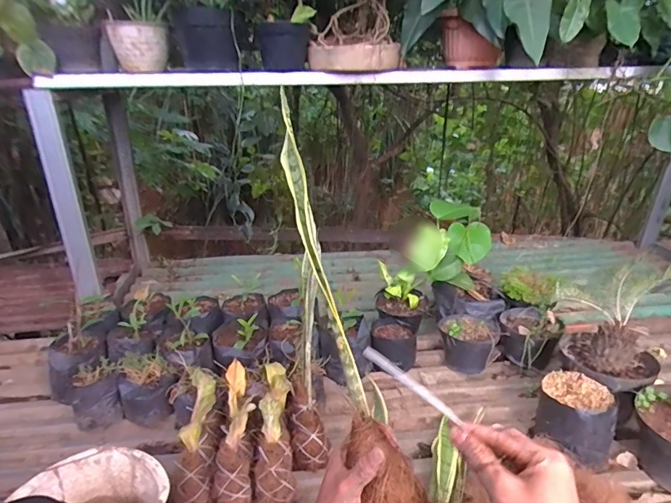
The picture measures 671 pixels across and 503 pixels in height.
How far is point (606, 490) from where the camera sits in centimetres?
84.2

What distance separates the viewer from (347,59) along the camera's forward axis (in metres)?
1.24

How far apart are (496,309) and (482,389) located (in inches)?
10.27

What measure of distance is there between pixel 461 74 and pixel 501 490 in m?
1.27

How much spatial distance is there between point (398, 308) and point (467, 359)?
262 millimetres

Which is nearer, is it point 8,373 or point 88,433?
point 88,433

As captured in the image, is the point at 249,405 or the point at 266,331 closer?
the point at 249,405

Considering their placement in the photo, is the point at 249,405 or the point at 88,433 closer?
the point at 249,405

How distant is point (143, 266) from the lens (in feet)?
6.30

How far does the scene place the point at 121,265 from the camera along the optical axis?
1872mm

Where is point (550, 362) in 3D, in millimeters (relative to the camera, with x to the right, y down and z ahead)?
(621, 322, 1299)

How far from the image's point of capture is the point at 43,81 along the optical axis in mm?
1214

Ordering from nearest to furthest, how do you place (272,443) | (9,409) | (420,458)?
(272,443) → (420,458) → (9,409)

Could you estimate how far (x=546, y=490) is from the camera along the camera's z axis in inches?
13.39

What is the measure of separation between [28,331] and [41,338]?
118 millimetres

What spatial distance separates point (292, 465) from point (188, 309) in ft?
1.87

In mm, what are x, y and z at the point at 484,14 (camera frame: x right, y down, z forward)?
(393, -626, 1186)

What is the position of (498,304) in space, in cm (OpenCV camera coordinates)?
(50.0, 16.3, 137.5)

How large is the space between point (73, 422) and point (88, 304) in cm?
36.7

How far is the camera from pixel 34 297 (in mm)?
1652

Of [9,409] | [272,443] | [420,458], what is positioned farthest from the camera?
[9,409]

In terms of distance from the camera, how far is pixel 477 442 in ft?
1.28

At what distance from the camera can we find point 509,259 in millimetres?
1987
